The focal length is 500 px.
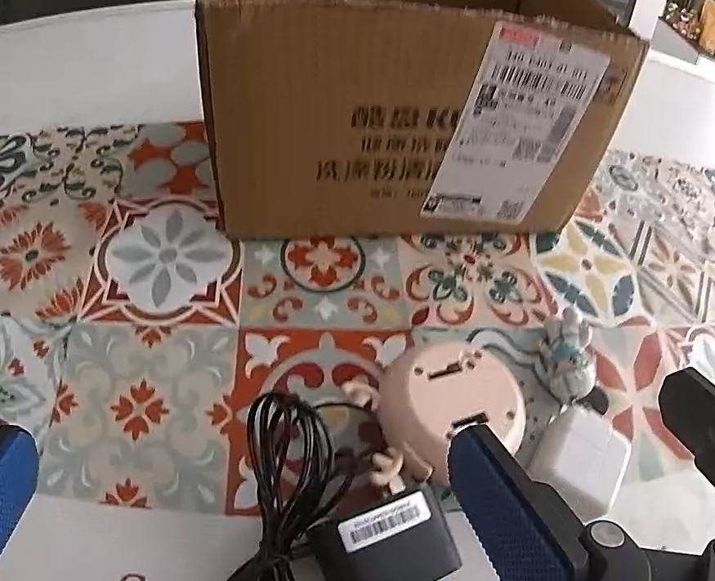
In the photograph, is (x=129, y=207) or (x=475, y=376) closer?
(x=475, y=376)

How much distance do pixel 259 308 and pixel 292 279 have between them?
28mm

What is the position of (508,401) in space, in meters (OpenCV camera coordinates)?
(0.070, 0.049, 0.219)

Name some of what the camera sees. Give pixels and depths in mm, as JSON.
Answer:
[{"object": "small figurine keychain", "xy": [568, 358], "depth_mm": 248}, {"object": "open cardboard box", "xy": [396, 124], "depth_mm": 241}, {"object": "white charger cube", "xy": [584, 460], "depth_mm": 210}, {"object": "black power adapter", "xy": [384, 550], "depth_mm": 175}]

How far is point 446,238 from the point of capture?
321 millimetres

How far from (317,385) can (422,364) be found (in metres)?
0.06

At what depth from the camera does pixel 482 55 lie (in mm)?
213

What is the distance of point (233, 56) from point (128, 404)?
0.567 feet

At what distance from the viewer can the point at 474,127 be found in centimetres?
24.8

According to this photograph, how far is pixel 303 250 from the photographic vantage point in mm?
300

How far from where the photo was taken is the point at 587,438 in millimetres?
217

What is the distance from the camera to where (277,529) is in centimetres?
18.0

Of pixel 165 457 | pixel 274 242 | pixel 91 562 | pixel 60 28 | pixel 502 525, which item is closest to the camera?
pixel 502 525

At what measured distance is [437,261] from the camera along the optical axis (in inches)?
12.16

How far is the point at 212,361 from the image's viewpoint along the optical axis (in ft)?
0.81

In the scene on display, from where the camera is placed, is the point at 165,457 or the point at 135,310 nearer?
the point at 165,457

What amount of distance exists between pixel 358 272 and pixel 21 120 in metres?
0.34

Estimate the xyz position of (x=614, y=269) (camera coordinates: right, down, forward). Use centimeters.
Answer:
(18.6, -1.4, 32.8)
